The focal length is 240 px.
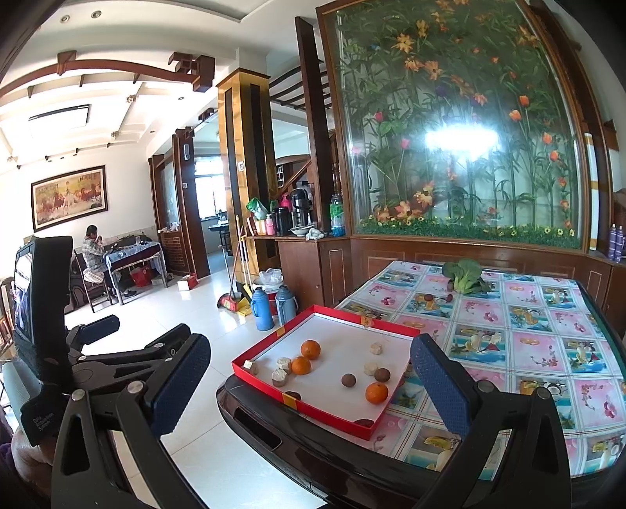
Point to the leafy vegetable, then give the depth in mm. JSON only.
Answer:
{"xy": [464, 276], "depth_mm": 600}

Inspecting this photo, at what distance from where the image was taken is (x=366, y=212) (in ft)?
5.697

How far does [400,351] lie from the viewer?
421 mm

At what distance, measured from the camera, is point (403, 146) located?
4.644 feet

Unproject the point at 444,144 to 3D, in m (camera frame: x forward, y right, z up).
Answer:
(1.251, 0.874, 0.785)

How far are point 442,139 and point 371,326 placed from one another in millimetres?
1417

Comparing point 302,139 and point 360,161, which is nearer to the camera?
point 360,161

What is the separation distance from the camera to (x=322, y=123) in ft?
5.756

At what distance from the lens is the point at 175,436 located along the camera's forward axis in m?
0.884

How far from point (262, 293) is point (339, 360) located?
160.1cm

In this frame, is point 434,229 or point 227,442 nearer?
point 227,442

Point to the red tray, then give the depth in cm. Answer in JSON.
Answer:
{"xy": [313, 407], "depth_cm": 28.3}

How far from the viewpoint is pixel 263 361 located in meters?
0.422

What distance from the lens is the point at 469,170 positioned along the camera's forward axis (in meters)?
1.209

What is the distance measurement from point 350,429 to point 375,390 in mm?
70

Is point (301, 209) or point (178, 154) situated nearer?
point (301, 209)

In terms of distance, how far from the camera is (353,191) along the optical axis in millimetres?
1724

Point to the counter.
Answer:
(528,352)

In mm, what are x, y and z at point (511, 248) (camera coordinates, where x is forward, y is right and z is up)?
(1092, 1230, 101)

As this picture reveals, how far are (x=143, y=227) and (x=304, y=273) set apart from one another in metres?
4.153
